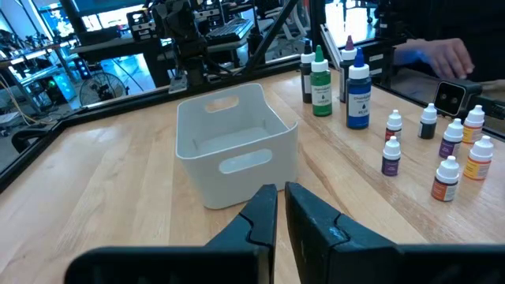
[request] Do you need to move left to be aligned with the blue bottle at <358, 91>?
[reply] nope
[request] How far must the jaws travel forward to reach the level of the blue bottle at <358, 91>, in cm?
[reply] ~28.5 cm
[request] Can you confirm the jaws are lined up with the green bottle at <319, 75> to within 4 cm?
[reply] nope
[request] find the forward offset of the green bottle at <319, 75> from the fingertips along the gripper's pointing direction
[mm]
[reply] ~348 mm
